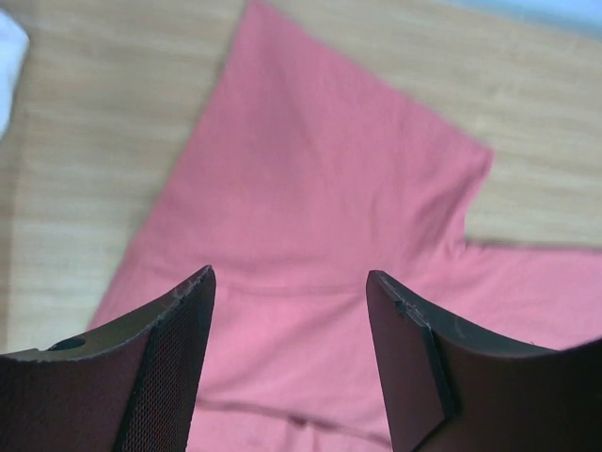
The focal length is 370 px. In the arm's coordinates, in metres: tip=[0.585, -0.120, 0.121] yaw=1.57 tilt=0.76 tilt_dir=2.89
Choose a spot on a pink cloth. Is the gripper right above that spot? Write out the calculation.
Pink cloth: pixel (314, 178)
Going straight down, the gripper lands at: (260, 234)
Gap right in the image ≈ 0.036 m
Gap up in the image ≈ 0.037 m
Image right, in the arm's axes = (cos(yaw), sin(yaw)) = (cos(1.57), sin(1.57)) = (0.001, 1.000)
Image up, in the arm's axes = (-sin(yaw), cos(yaw)) = (-1.000, 0.001)
Move = gap right × image right + gap up × image up = 0.036 × (0.001, 1.000) + 0.037 × (-1.000, 0.001) = (-0.037, 0.036) m
Target = tip + move = (0.585, -0.120) + (-0.037, 0.036) = (0.548, -0.084) m
Length of the move = √((-0.037)² + 0.036²) = 0.052 m
Lined up (within 0.02 m)? 0.052 ≥ 0.02, so no
